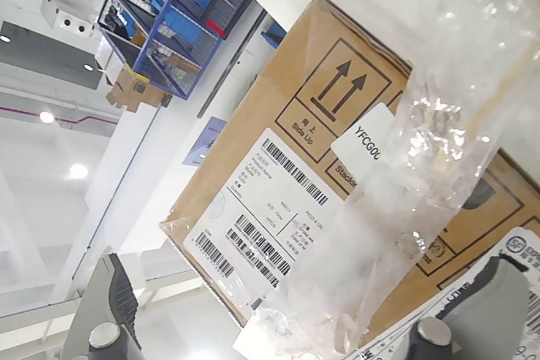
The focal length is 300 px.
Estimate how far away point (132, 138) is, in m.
3.562
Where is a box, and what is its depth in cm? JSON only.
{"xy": [128, 92], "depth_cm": 280.4}
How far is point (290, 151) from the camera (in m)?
0.161
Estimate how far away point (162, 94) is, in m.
3.020
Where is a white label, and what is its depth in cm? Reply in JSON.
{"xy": [272, 206], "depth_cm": 16.8}
